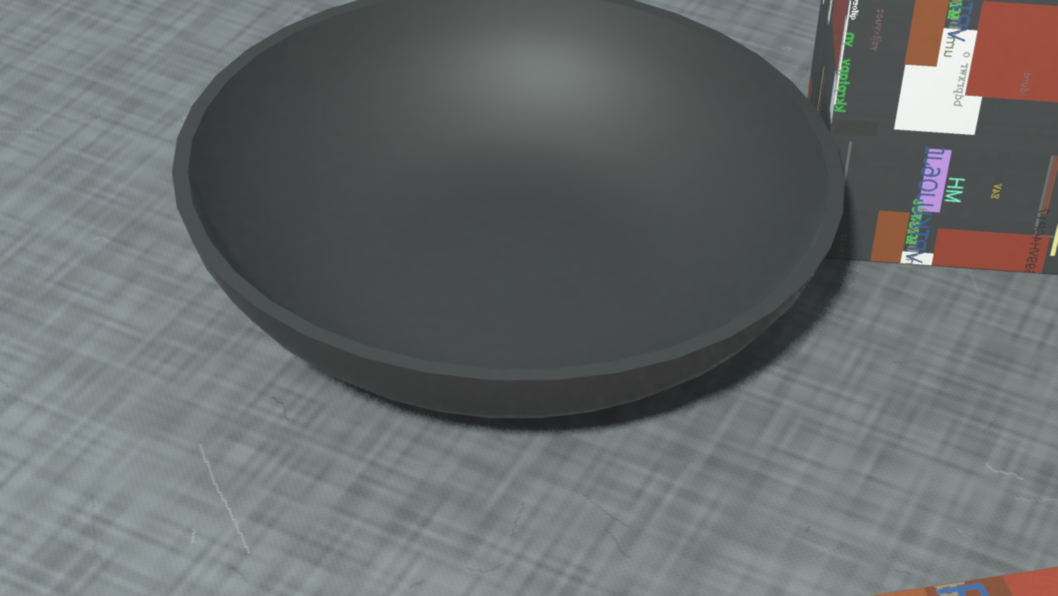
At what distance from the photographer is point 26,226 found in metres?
0.452

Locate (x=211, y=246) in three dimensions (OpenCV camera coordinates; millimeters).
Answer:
(-58, -9, 396)

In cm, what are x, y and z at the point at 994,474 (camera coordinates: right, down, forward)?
(8.6, 3.3, 40.5)

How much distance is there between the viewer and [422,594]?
377 millimetres

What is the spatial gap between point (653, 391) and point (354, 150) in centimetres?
10.4

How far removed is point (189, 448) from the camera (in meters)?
0.402

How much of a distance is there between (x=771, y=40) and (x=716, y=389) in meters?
0.126

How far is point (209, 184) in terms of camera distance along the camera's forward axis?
1.392 feet

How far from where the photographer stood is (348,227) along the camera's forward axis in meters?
0.448

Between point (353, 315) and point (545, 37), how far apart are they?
0.083 meters

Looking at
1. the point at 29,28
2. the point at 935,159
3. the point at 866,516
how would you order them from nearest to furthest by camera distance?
the point at 866,516
the point at 935,159
the point at 29,28

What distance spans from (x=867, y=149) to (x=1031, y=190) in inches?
1.36

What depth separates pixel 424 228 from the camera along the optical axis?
1.475 feet

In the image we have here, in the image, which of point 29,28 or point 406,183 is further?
point 29,28

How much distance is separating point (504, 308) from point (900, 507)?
88mm

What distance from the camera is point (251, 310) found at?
1.272 ft

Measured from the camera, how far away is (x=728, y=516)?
0.394m

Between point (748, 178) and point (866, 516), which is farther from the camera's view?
point (748, 178)

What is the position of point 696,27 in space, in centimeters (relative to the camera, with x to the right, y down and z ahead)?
(3.5, -5.7, 45.9)

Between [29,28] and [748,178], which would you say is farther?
[29,28]

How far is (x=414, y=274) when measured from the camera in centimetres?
43.8

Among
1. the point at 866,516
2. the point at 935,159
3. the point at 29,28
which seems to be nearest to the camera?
the point at 866,516

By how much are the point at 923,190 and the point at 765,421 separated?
0.062 m
